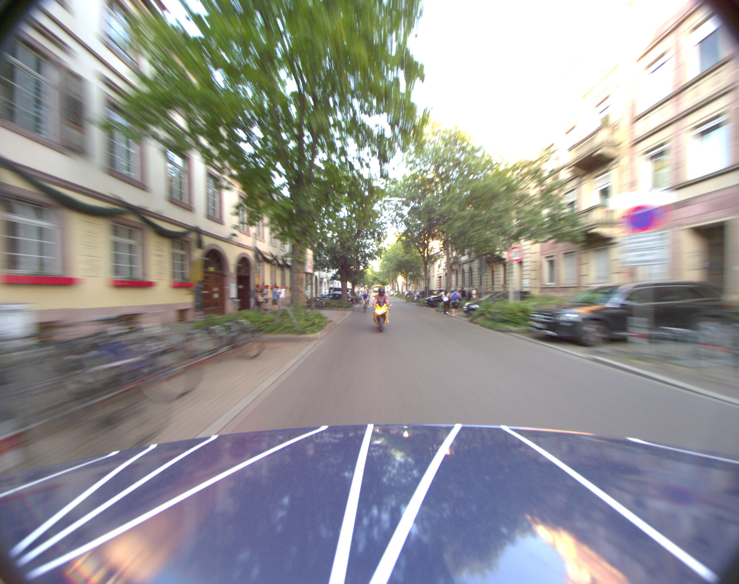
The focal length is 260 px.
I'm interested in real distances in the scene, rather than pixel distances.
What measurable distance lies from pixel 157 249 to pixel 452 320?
13902mm

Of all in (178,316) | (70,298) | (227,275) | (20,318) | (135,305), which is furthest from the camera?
(227,275)

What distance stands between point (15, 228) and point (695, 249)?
2070 centimetres

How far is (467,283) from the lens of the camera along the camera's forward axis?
1243 inches

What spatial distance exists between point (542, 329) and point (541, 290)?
12.2 metres

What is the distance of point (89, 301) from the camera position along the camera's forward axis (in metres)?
7.72

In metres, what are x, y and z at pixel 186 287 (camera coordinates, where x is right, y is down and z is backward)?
(-8.07, -0.32, -11.36)

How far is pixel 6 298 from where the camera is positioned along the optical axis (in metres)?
5.99

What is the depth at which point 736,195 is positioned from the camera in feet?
26.5

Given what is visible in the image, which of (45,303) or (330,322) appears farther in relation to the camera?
(330,322)

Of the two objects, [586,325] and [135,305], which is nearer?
[586,325]

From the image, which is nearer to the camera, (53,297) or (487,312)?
(53,297)

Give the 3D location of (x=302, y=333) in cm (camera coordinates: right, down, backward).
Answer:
(-226, 127, -850)

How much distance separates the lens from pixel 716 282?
9.09 meters

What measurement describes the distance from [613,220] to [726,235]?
134 inches

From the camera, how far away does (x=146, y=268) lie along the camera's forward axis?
967 cm

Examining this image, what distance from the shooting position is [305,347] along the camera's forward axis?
7928 millimetres

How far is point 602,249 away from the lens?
12854 millimetres

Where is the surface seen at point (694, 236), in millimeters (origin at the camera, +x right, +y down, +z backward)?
(11771, -2112, -9431)

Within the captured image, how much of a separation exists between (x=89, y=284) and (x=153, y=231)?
2.84 metres

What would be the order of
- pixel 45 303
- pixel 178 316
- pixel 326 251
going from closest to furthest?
1. pixel 45 303
2. pixel 178 316
3. pixel 326 251

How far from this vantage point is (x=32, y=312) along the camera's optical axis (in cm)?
644

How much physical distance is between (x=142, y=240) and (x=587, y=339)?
14.5 m
